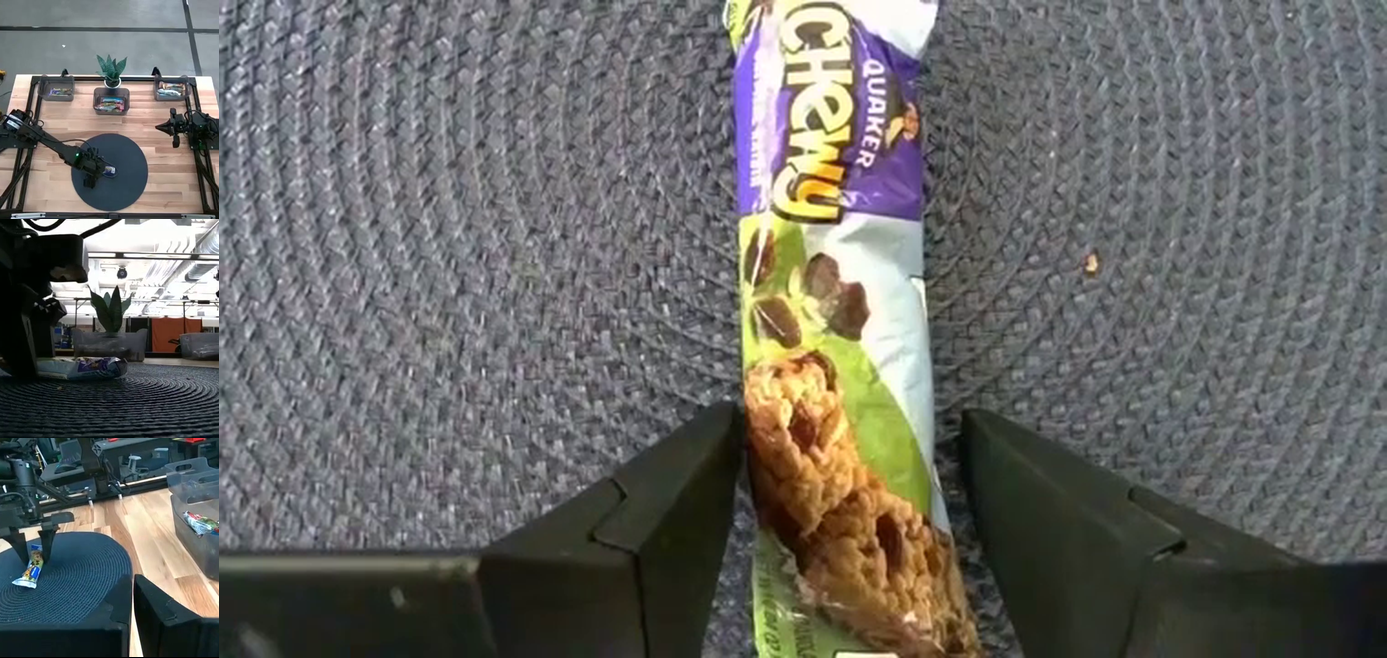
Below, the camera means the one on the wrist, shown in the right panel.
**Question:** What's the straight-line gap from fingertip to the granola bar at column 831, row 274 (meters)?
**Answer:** 0.032

